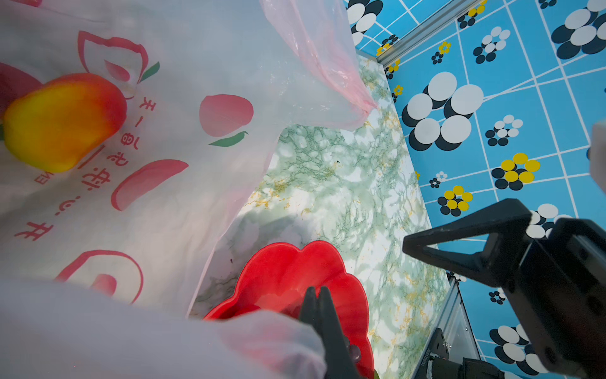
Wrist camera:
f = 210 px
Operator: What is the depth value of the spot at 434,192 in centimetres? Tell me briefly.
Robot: 70.5 cm, roughly.
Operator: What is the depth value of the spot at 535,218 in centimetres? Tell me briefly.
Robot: 55.3 cm, roughly.
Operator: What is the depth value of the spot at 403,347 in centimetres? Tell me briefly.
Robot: 43.5 cm, roughly.
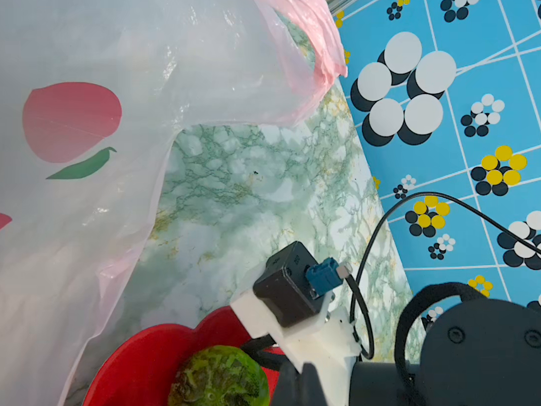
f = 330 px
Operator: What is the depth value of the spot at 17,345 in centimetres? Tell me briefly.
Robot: 22.7 cm, roughly.
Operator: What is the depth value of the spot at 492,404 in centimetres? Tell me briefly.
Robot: 11.8 cm, roughly.
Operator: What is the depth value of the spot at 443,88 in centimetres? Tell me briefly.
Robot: 64.2 cm, roughly.
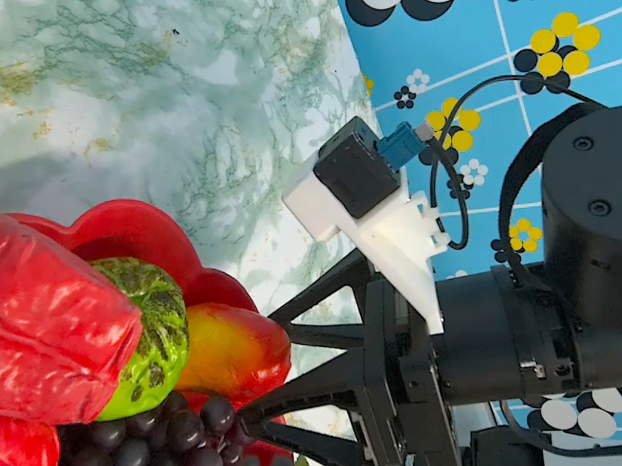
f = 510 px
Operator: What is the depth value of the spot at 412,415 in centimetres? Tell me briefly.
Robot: 22.6 cm, roughly.
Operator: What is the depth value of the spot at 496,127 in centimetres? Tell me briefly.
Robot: 71.9 cm, roughly.
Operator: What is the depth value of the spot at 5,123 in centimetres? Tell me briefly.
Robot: 25.4 cm, roughly.
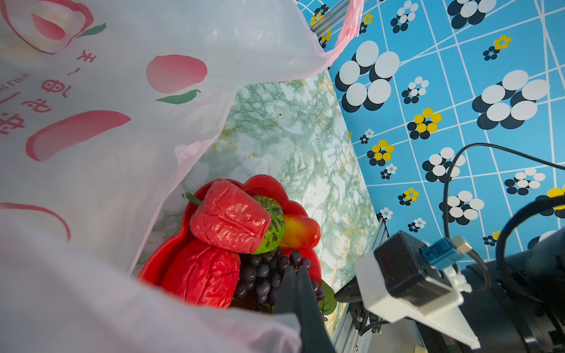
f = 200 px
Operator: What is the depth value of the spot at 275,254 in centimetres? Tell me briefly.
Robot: 27.8 cm, roughly.
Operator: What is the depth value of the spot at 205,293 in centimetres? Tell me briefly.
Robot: 17.2 cm, roughly.
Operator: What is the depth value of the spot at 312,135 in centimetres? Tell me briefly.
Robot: 52.5 cm, roughly.
